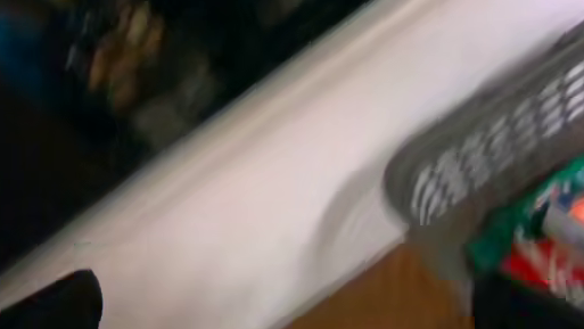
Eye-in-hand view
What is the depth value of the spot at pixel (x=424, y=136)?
Around 16.8 in.
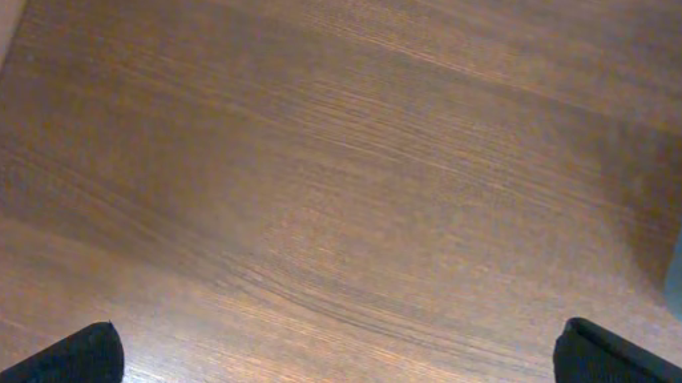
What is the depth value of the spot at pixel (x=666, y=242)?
Around 15.7 in.
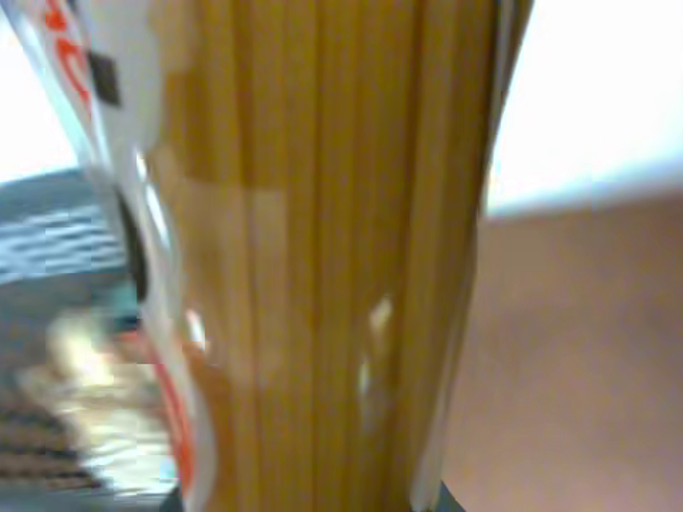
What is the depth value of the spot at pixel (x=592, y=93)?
Around 17.9 in.
